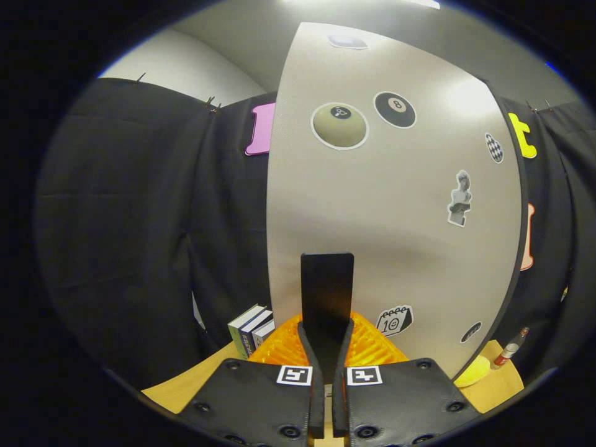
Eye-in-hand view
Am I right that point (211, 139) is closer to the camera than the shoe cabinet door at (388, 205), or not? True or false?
False
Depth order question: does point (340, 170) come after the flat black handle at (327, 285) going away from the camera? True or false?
True
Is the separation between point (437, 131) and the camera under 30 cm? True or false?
True
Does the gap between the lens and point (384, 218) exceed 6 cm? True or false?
True
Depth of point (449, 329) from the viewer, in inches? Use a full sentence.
In camera coordinates, point (449, 329) has a depth of 6.4 in.
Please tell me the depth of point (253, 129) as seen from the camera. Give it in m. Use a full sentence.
Seen from the camera, point (253, 129) lies at a depth of 0.781 m.
